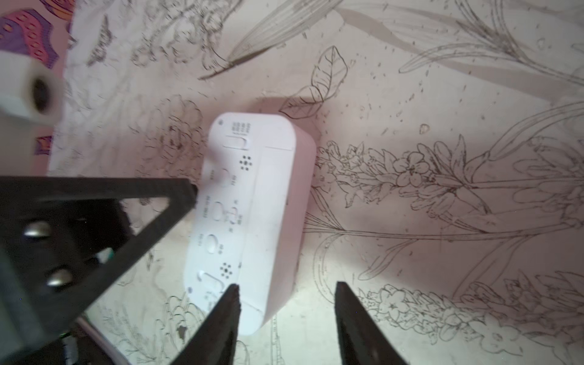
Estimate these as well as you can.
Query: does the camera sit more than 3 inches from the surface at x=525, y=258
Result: Yes.
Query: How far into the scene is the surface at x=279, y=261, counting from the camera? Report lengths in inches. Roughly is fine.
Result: Roughly 5 inches.
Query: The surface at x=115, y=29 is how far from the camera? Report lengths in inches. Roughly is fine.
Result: Roughly 13 inches.
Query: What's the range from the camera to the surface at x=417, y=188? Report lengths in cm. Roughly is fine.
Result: Roughly 14 centimeters.
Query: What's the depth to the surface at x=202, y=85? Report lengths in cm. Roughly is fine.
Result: Roughly 23 centimeters.
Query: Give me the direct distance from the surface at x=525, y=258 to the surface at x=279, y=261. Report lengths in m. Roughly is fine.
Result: Roughly 0.14 meters.
